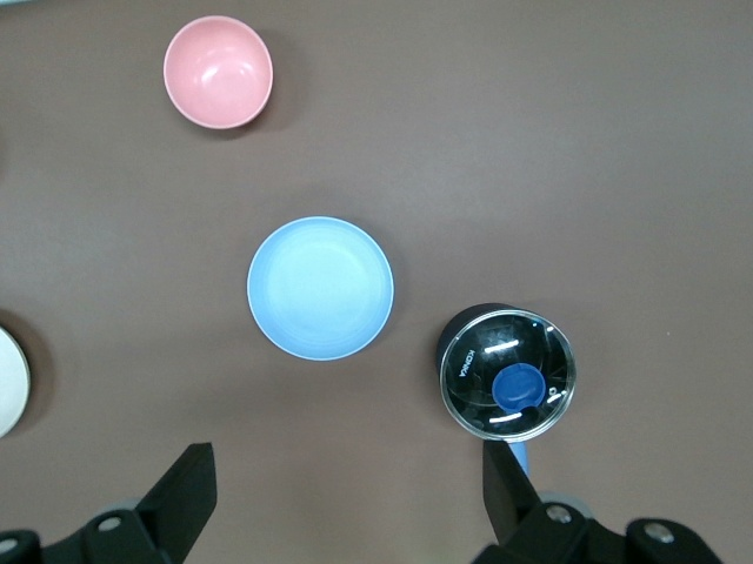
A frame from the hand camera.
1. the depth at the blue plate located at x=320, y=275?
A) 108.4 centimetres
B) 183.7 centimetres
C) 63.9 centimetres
C
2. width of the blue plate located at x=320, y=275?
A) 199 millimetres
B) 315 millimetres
A
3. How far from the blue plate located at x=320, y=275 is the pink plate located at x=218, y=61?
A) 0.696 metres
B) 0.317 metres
B
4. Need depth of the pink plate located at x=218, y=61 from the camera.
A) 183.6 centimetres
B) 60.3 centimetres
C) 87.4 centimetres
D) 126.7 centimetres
B
